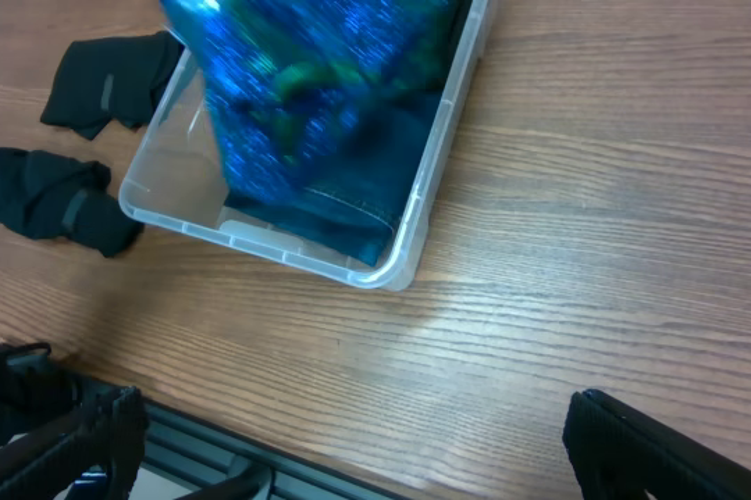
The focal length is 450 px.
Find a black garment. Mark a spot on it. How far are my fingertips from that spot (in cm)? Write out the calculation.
Where the fingertips would meet: at (353, 413), depth ≈ 9.5 cm
Black garment: at (45, 199), depth ≈ 56.7 cm
Ahead = object depth - fingertip depth = 56.7 - 9.5 = 47.2 cm
Right of the fingertips ≈ -39.2 cm
Down from the fingertips ≈ -9.7 cm
Distance = sqrt(ahead^2 + right^2 + down^2) = sqrt(47.2^2 + (-39.2)^2 + (-9.7)^2) = 62.1 cm
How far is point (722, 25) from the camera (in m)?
0.43
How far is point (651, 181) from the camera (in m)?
0.41
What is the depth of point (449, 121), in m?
0.34
